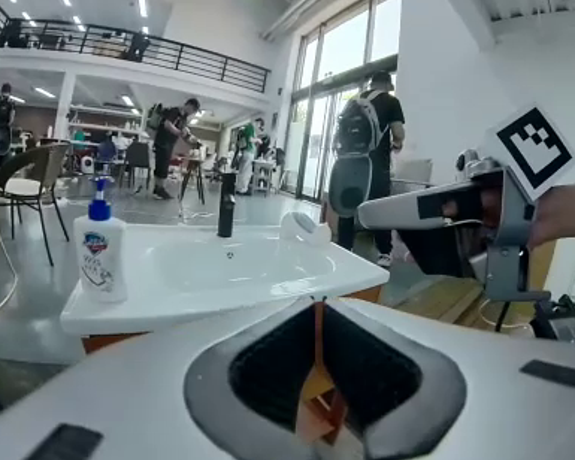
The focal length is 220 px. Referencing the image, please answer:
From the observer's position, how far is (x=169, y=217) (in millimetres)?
2477

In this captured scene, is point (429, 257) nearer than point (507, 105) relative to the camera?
Yes

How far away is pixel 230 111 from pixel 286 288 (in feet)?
20.66

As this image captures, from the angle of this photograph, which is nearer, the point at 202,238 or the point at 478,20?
the point at 202,238

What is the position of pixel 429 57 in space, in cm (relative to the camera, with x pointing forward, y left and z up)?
(185.0, -165.7, 200.6)

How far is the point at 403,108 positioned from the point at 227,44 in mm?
4897

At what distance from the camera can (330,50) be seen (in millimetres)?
3800

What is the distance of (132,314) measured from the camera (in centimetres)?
28.0

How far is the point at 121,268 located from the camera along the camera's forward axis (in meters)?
0.29

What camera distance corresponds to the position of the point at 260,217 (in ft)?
9.96

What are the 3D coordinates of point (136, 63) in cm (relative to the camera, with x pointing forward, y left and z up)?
(390.9, 363.8, 358.8)

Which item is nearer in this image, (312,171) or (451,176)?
(451,176)

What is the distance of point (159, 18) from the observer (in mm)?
3705

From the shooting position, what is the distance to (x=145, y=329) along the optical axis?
0.934 ft

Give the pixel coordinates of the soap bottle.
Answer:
[102,251]

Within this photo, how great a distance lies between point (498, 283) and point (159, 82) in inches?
245.80

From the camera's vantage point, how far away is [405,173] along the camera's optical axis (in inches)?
83.17

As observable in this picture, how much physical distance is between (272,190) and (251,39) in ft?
13.36
